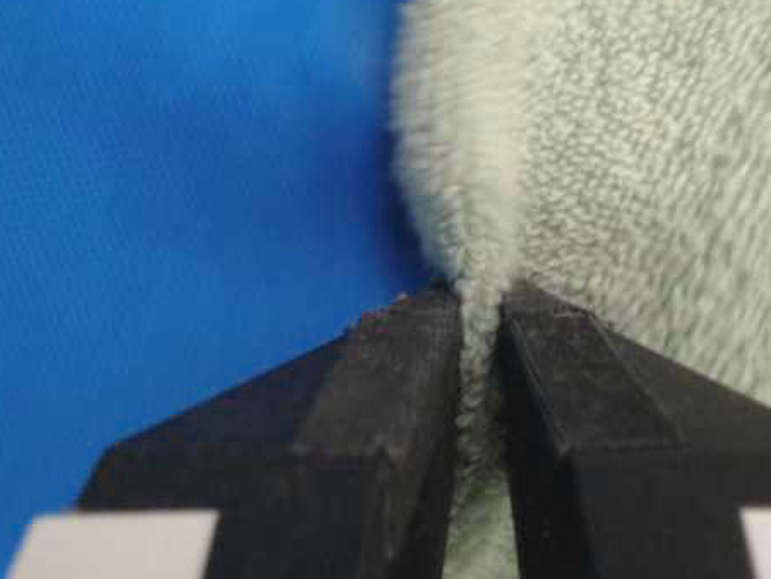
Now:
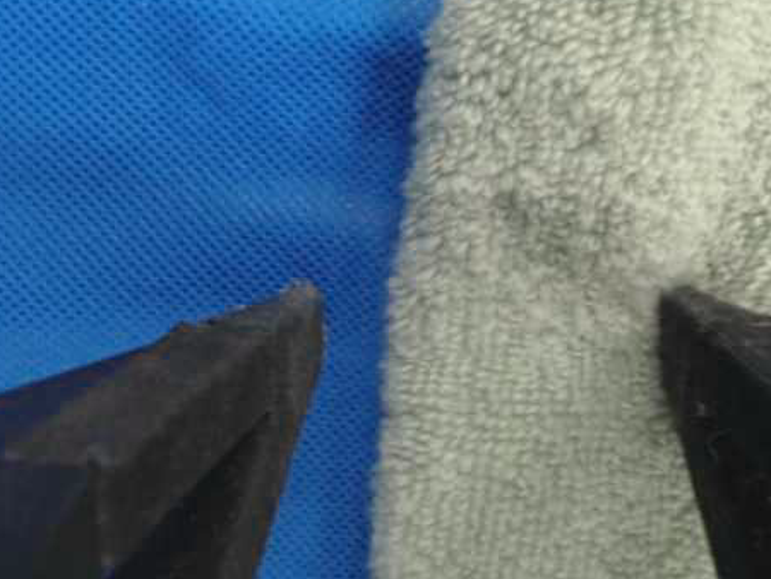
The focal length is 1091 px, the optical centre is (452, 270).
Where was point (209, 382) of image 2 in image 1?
on the gripper
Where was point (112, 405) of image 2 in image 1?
on the gripper
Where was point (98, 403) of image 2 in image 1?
on the gripper
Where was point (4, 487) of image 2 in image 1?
on the gripper
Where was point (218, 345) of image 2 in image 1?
on the gripper
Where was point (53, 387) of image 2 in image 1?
on the gripper
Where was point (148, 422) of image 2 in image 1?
on the gripper
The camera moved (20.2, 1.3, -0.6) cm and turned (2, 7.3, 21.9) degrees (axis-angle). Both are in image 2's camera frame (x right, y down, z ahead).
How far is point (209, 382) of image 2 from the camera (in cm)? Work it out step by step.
Match in image 1: it moves with the camera, so can't triangulate
Depth by eye ≈ 12.0 cm
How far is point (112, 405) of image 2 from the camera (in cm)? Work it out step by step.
Match in image 1: it moves with the camera, so can't triangulate
Depth by eye ≈ 10.7 cm
